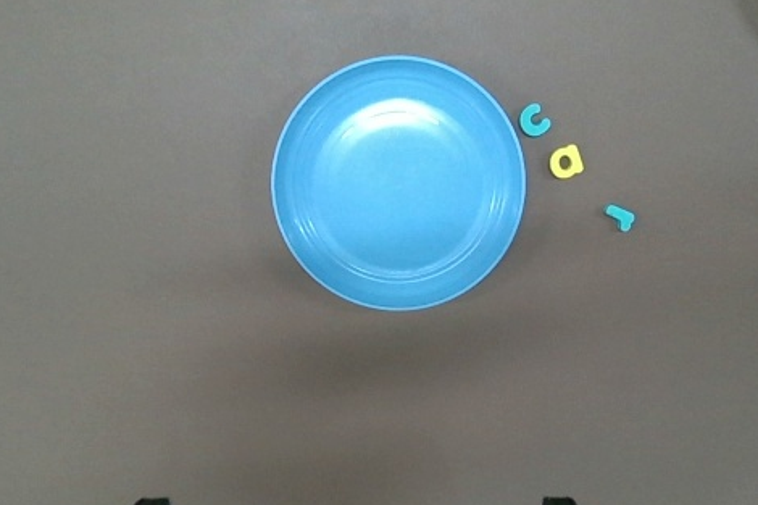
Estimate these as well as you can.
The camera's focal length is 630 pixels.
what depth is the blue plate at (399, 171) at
Approximately 50.3 centimeters.
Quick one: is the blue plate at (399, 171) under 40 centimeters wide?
Yes.
